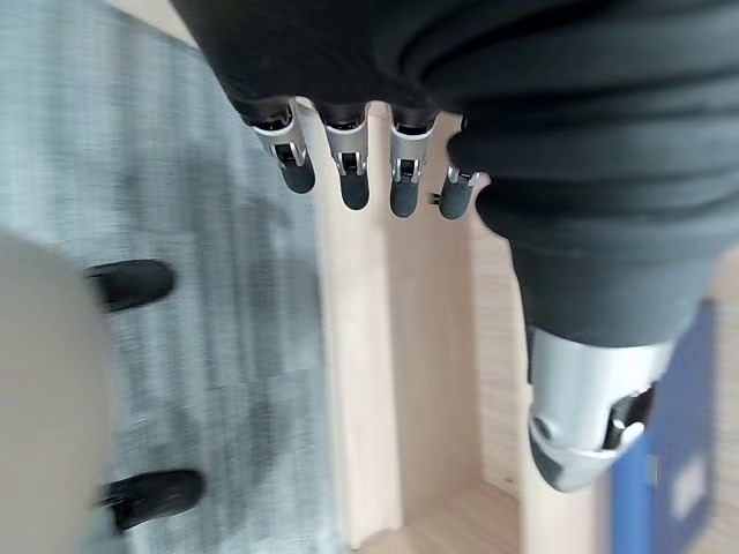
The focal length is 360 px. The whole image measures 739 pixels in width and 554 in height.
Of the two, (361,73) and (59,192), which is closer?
(361,73)

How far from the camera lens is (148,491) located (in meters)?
0.510

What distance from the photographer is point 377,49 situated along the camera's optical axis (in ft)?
0.177

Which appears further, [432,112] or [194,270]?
[194,270]

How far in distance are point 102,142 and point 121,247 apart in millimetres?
149

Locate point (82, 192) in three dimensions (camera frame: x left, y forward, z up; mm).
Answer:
(406, 500, 145)

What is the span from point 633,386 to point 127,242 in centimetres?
62.3

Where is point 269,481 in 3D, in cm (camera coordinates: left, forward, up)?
(18.4, 62.1, -31.6)

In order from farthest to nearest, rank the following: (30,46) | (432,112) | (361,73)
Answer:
(30,46), (432,112), (361,73)

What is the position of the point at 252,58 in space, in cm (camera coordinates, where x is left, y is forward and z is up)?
(2.2, 6.4, 4.2)

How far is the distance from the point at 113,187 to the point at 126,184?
17 millimetres

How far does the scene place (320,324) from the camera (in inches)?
26.12

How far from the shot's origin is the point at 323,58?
60mm

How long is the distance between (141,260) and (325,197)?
290 millimetres

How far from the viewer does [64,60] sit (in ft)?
1.613

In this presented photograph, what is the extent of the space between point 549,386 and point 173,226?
1.995 ft

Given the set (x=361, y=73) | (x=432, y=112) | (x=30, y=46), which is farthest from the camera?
(x=30, y=46)

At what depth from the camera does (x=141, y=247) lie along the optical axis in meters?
0.532

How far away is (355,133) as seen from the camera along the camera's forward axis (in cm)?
14.3

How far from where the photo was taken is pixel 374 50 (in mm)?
55

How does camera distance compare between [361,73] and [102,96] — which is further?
[102,96]

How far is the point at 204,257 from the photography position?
0.572 meters

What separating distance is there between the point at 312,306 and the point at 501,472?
50.7 cm
